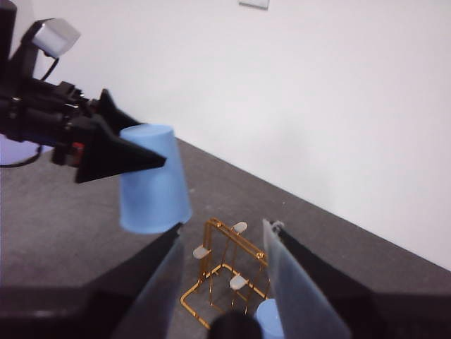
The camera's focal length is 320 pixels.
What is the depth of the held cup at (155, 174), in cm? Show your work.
Physical size: about 12.5 cm
Endpoints: (155, 124), (155, 233)
Apparent size = 233 - 124 = 109 px
Distance from the camera = focal length * physical size / apparent size = 320 * 12.5 / 109 = 36.7 cm
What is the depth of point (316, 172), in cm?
86.6
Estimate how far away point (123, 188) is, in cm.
35.8
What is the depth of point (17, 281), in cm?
58.3
